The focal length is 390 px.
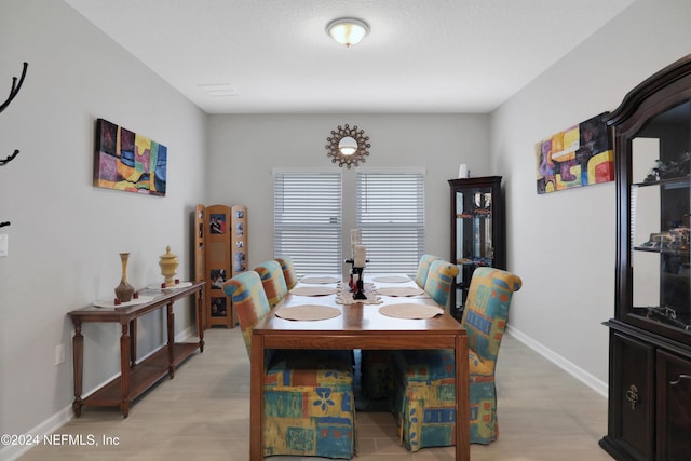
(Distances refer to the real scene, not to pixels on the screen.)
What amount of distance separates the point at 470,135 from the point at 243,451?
4.30 meters

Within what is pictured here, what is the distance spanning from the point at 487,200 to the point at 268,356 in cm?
325

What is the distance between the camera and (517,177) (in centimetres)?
418

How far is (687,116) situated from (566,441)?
176 centimetres

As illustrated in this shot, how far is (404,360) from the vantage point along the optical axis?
7.23 ft

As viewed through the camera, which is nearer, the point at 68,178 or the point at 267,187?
the point at 68,178

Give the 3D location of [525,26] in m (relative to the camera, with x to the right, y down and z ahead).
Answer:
(1.28, -1.46, 2.75)

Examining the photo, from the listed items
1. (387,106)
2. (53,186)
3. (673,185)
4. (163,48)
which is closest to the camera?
(673,185)

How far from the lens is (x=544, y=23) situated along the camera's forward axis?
2.71m

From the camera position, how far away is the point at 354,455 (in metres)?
2.01

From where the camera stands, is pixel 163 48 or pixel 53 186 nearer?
pixel 53 186

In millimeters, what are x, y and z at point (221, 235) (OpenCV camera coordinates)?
(-1446, 63, 4508)

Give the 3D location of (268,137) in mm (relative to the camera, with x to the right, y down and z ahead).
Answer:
(-989, -1190, 4938)

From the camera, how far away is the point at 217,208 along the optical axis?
4512mm

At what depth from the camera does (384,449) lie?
2066 mm

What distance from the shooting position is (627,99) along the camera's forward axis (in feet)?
6.21

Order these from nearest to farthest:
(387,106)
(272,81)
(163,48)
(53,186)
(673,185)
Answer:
1. (673,185)
2. (53,186)
3. (163,48)
4. (272,81)
5. (387,106)

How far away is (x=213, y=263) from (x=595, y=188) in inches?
151

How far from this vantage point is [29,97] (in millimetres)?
2152

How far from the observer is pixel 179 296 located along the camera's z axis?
3172 mm

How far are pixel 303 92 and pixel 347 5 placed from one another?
1.68m

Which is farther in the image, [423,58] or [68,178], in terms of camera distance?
[423,58]

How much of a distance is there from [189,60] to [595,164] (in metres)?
3.37
